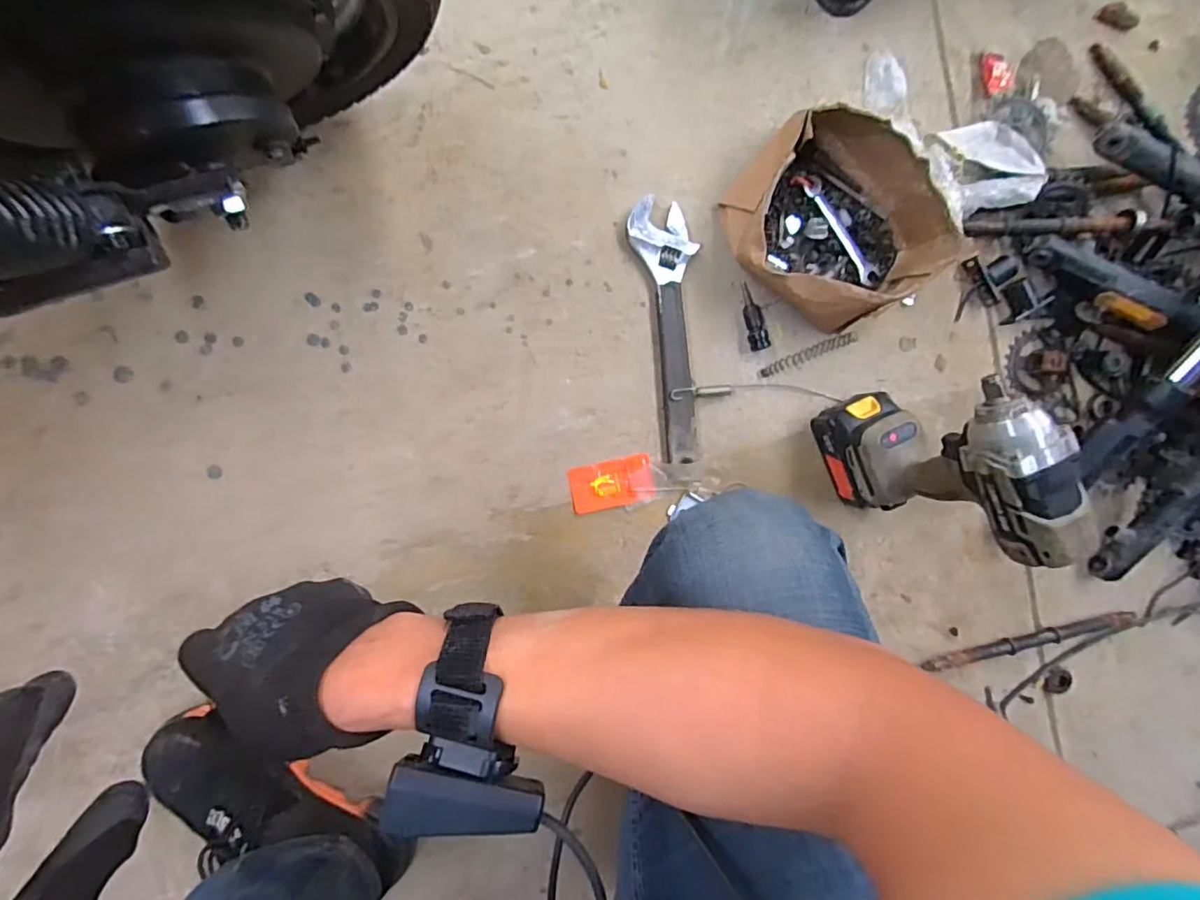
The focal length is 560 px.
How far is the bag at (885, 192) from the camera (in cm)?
58.0
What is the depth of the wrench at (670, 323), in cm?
59.9
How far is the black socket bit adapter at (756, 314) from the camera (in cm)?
61.2
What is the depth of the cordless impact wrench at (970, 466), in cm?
52.2
